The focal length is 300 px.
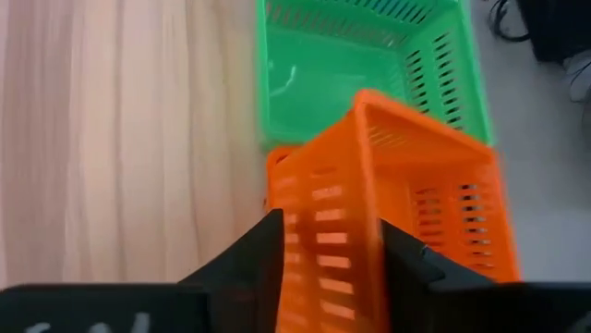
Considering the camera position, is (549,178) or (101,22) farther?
(549,178)

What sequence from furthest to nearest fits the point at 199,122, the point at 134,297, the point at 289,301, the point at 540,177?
the point at 540,177
the point at 199,122
the point at 289,301
the point at 134,297

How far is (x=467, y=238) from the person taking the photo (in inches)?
7.26

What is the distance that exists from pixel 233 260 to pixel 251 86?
0.544 ft

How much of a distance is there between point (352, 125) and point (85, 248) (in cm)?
15.7

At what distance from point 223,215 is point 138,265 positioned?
0.180ft

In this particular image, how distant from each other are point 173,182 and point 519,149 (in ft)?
6.00

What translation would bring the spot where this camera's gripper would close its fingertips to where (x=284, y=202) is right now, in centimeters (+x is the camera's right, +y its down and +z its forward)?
(-1.4, -0.5, 1.0)

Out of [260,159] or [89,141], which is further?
[260,159]

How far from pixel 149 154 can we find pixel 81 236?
0.184 feet

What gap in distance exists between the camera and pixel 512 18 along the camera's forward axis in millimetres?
1628

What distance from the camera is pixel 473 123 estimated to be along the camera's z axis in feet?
0.72

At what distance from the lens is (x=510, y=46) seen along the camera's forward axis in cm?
164.1

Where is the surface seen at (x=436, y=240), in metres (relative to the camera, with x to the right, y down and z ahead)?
(0.094, 0.048, 0.199)

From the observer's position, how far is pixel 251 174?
0.20m

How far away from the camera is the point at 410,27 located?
0.24 m

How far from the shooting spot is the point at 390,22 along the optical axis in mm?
236

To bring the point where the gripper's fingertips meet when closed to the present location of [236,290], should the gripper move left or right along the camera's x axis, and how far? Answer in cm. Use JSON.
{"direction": "left", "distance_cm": 1.9}

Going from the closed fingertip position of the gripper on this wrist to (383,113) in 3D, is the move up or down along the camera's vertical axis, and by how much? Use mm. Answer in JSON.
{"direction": "up", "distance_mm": 38}

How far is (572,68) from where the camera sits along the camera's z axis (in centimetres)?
184.5

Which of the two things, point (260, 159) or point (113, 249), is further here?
point (260, 159)

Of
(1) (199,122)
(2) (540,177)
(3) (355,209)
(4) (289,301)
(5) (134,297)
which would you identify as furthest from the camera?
(2) (540,177)

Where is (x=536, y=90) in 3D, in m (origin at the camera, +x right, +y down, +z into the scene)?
(1.359, -0.439, 1.671)

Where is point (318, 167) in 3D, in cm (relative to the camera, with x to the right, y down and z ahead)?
(0.8, 0.0, 10.3)

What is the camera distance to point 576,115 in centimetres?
178.7

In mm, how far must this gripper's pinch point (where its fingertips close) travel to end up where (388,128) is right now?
47

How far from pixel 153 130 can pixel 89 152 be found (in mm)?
36
